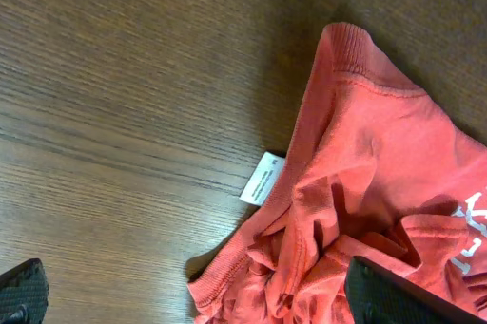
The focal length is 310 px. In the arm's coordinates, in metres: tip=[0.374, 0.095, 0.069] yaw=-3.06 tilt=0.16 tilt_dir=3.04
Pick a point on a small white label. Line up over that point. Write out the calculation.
Small white label: at (258, 188)
Going straight down, the gripper lands at: (174, 158)
Error right in the image ~ 0.048 m
Error up in the image ~ -0.024 m
Image right, in the arm's axes = (cos(yaw), sin(yaw)) = (cos(-3.06), sin(-3.06)) = (-0.997, -0.082)
Image up, in the arm's axes = (-sin(yaw), cos(yaw)) = (0.082, -0.997)
Move = error right * image right + error up * image up = 0.048 * (-0.997, -0.082) + (-0.024) * (0.082, -0.997) = (-0.050, 0.020) m
New position = tip + move = (0.374, 0.095) + (-0.050, 0.020) = (0.324, 0.115) m
Distance to move = sqrt((-0.050)**2 + 0.020**2) = 0.054 m
Lined up before the move (within 0.02 m)? 0.054 >= 0.02, so no
